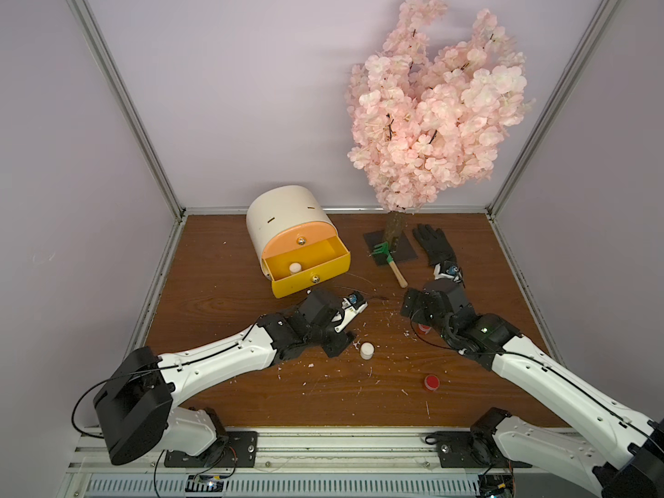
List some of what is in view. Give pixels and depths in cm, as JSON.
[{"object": "white paint can", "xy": [367, 350], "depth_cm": 86.6}, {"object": "red paint can", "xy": [432, 381], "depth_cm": 81.4}, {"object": "black tree base plate", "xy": [402, 251], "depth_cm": 110.5}]
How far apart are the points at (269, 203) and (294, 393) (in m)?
0.507
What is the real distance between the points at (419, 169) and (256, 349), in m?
0.459
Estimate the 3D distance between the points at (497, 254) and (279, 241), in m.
0.756
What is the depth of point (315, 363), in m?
0.874
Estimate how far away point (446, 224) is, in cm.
119.2
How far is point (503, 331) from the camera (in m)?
0.546
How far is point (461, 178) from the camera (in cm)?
73.0
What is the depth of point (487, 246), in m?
1.120
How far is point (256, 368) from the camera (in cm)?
55.6
